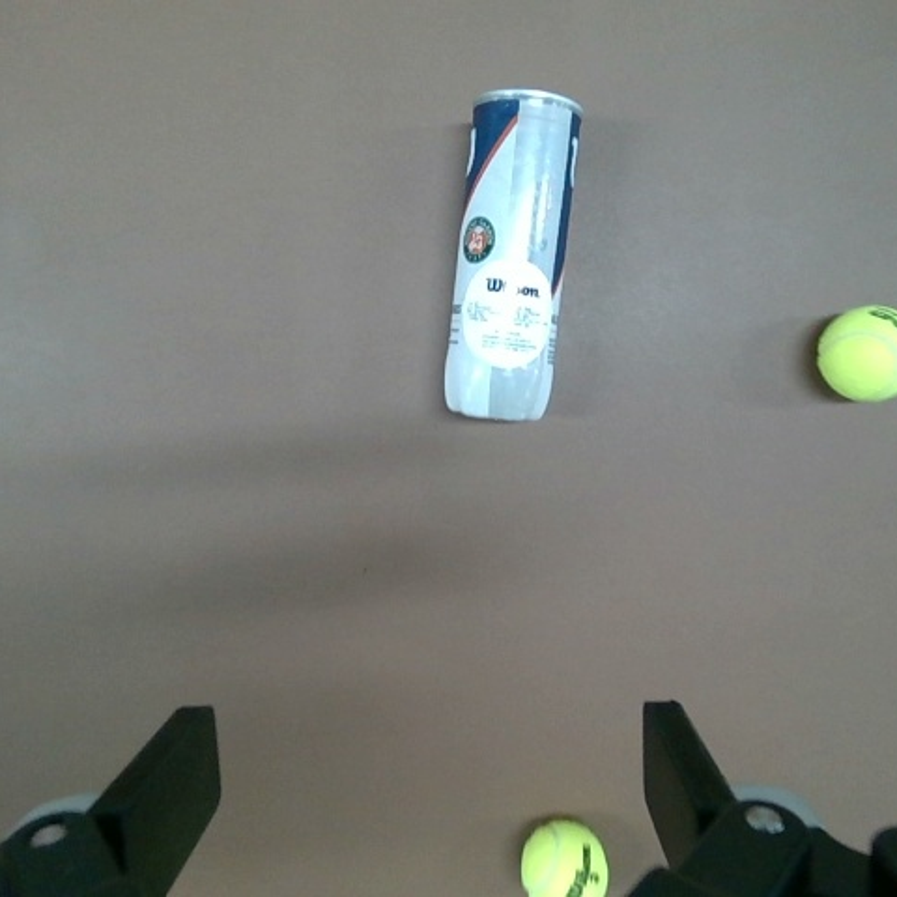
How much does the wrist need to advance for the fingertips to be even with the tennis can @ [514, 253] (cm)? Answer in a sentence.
Along the gripper's pointing direction, the tennis can @ [514, 253] lies ahead of the fingertips by 32.6cm.
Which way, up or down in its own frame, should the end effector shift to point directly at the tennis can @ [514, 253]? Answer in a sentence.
In the end effector's frame, the vertical direction toward the tennis can @ [514, 253] is up.
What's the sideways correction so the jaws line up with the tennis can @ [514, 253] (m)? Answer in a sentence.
Relative to the jaws, the side-to-side position of the tennis can @ [514, 253] is 0.037m right.
